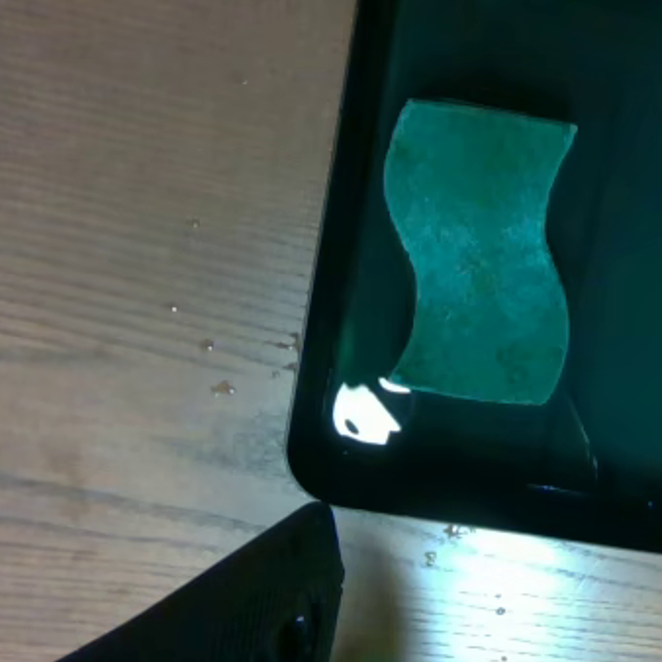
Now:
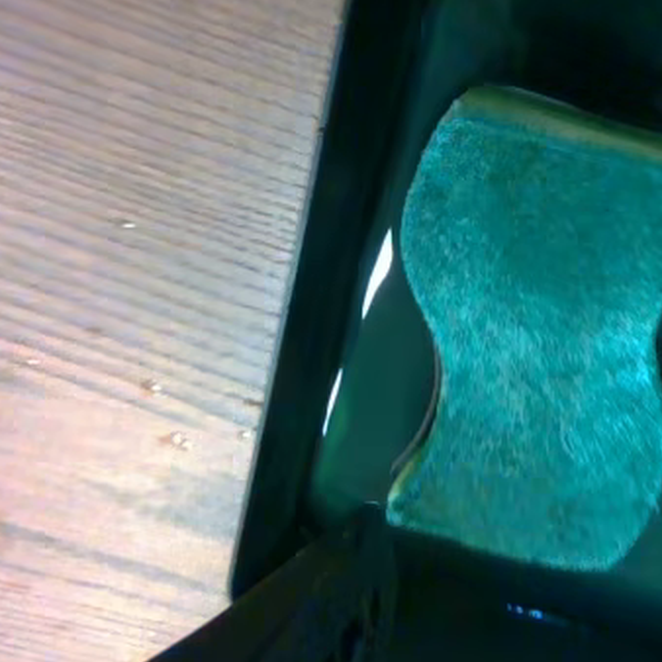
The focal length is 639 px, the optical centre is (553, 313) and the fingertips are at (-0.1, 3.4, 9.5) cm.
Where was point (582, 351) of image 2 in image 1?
[502, 239]
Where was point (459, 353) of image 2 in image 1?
[426, 259]
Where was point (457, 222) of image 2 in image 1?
[416, 167]
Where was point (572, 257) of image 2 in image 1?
[485, 177]
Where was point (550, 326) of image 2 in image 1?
[479, 222]
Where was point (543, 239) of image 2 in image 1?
[467, 169]
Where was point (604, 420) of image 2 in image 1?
[523, 289]
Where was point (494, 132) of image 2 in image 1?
[432, 108]
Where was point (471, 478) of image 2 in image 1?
[442, 344]
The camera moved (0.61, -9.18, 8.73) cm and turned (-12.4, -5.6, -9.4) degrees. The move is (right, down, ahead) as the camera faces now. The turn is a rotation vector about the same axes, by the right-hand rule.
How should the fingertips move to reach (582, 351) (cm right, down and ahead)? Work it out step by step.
Same point in image 1: (502, 239)
Lens distortion: small
With the camera's turn undone = (502, 239) rotated by (12.4, 5.6, 9.4) degrees = (589, 91)
Parallax in y = 91 - 351 = -260 px
Pixels from centre = 91 - 313 = -222 px
Depth = (focal length × move down - pixels from centre × move ahead) / parallax = (639 × (-9.18) - (-222) × 8.73) / (-260) = (-5866.02 - (-1938.06)) / (-260) = -3927.96 / (-260) = 15.1 cm
Right of the camera = (x - centre x) × depth / focal length = (582 - 553) × 15.1 / 639 = 0.7 cm
Down from the camera = (y - centre y) × depth / focal length = (351 - 313) × 15.1 / 639 = 0.9 cm
From the fingertips = (right, down, depth) - fingertips = (0.7, 0.9, 15.1) - (-0.1, 3.4, 9.5) = (0.8, -2.5, 5.6) cm
Between the fingers? no
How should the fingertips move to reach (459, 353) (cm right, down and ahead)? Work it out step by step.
Same point in image 1: (426, 259)
Lens distortion: small
With the camera's turn undone = (426, 259) rotated by (12.4, 5.6, 9.4) degrees = (508, 101)
Parallax in y = 101 - 353 = -252 px
Pixels from centre = 101 - 313 = -212 px
Depth = (focal length × move down - pixels from centre × move ahead) / parallax = (639 × (-9.18) - (-212) × 8.73) / (-252) = (-5866.02 - (-1850.76)) / (-252) = -4015.26 / (-252) = 15.9 cm
Right of the camera = (x - centre x) × depth / focal length = (459 - 553) × 15.9 / 639 = -2.3 cm
Down from the camera = (y - centre y) × depth / focal length = (353 - 313) × 15.9 / 639 = 1.0 cm
From the fingertips = (right, down, depth) - fingertips = (-2.3, 1.0, 15.9) - (-0.1, 3.4, 9.5) = (-2.2, -2.4, 6.4) cm
Between the fingers? no
